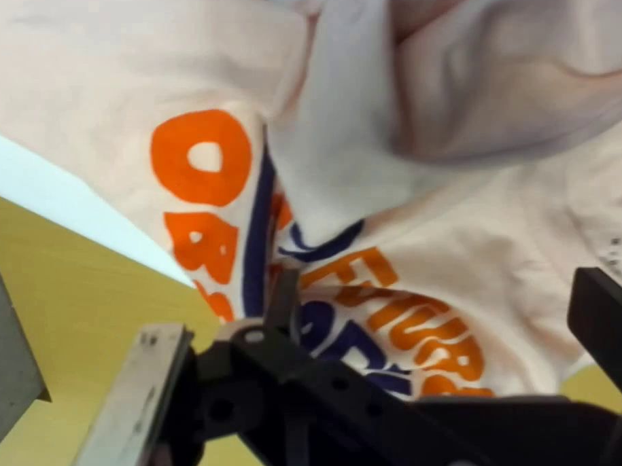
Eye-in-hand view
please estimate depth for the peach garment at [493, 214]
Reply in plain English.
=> Seen from the camera, the peach garment at [493, 214] lies at a depth of 21 centimeters.
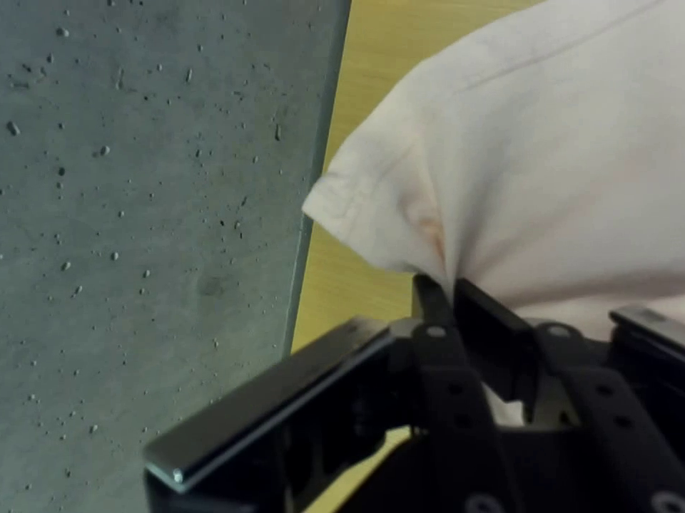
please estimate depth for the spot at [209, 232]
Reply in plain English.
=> Seen from the camera, the spot at [209, 232] lies at a depth of 31 centimeters.
